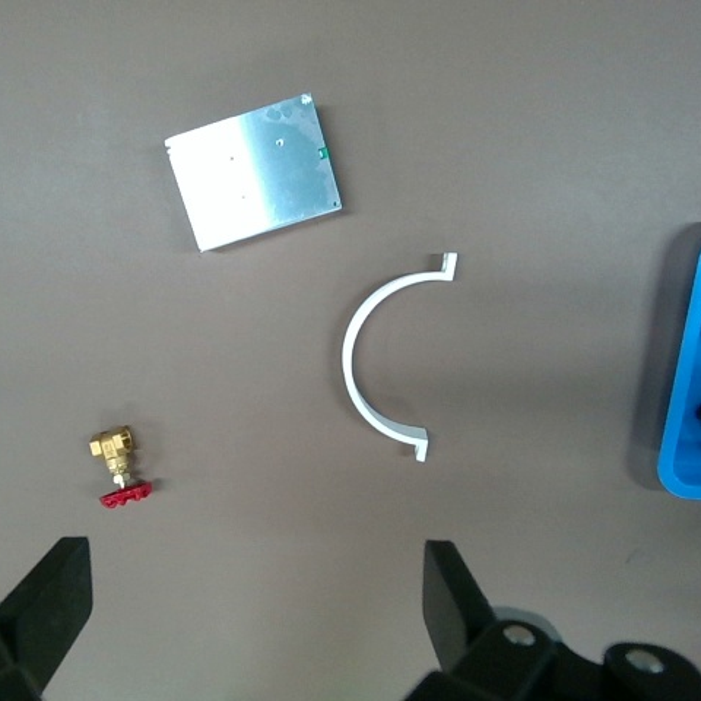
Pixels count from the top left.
The distance from the fingertips to the silver plate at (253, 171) is 38.8 centimetres.
In the pointing direction, the distance still to close between the jaws and the curved white strip is 37.9 centimetres.
Laterally, the curved white strip lies away from the gripper tips by 12.3 centimetres right.
